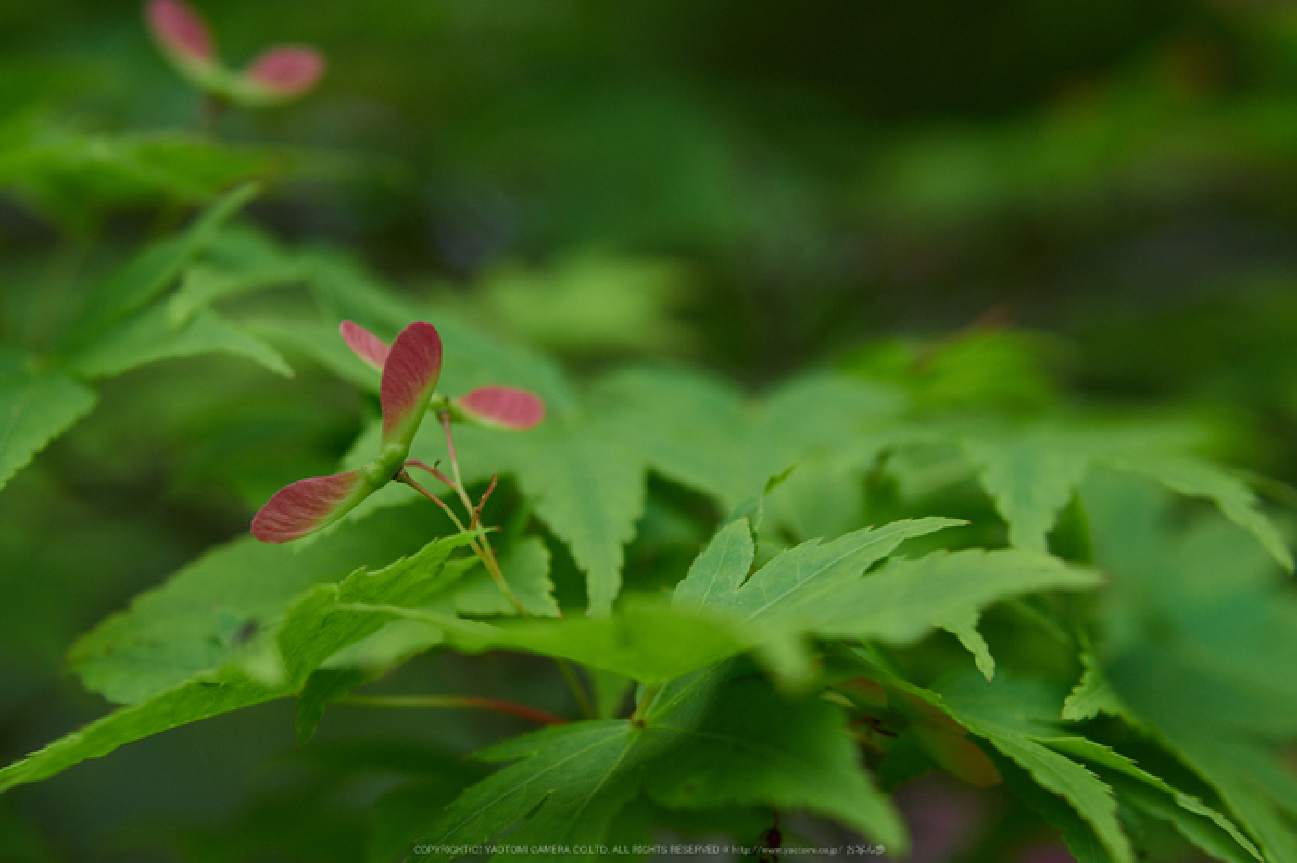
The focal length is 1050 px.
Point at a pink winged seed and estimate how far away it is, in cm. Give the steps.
Location: (408, 380)
Opposite edges: (393, 441), (423, 323)
Span in the image = √((423 − 393)² + (441 − 323)²) = 122 px
True span ≈ 1.2 cm
Depth = focal length × true span / span in the image = 1050 × 1.2 / 122 = 10.3 cm
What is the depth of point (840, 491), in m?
0.157
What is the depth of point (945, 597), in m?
0.090
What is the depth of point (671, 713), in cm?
10.9
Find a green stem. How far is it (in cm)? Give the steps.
Location: (488, 554)
Opposite edges: (440, 413), (588, 717)
Span in the image = √((588 − 440)² + (717 − 413)²) = 338 px
True span ≈ 4.0 cm
Depth = focal length × true span / span in the image = 1050 × 4.0 / 338 = 12.4 cm
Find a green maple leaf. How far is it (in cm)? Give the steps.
Location: (671, 769)
Opposite edges: (427, 828), (853, 747)
Span in the image = √((853 − 427)² + (828 − 747)²) = 434 px
True span ≈ 4.3 cm
Depth = focal length × true span / span in the image = 1050 × 4.3 / 434 = 10.4 cm
